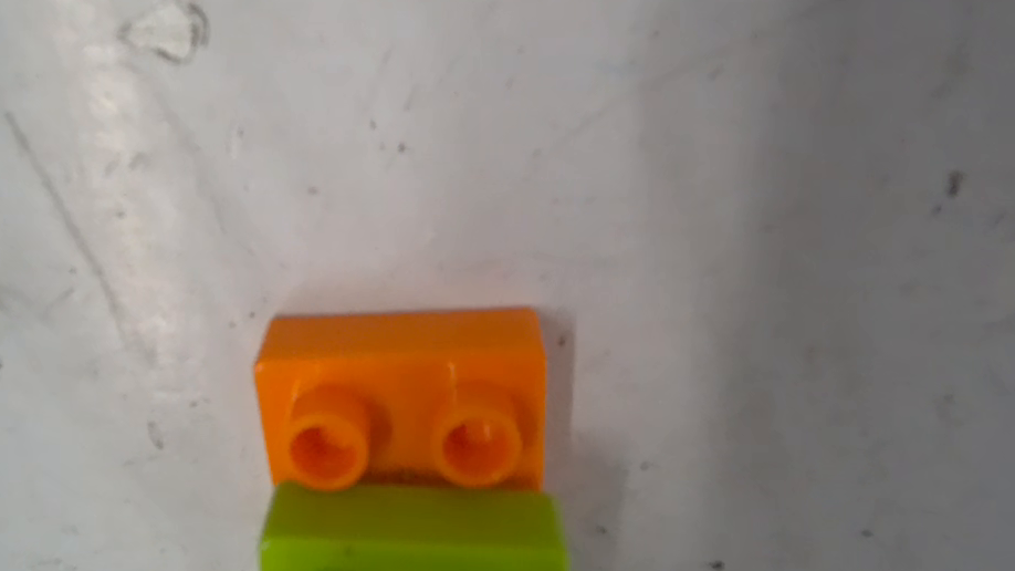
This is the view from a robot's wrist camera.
Prompt: Estimate the actual length of the orange lego brick seen at (399, 397).
(a) 0.020 m
(b) 0.031 m
(c) 0.049 m
(d) 0.013 m
Response: b

Prompt: Please report the distance between the lens and the orange lego brick seen at (399, 397).
(a) 0.081 m
(b) 0.147 m
(c) 0.270 m
Response: a

Prompt: Looking at the orange lego brick seen at (399, 397), how wide is it?
(a) 0.036 m
(b) 0.018 m
Response: b

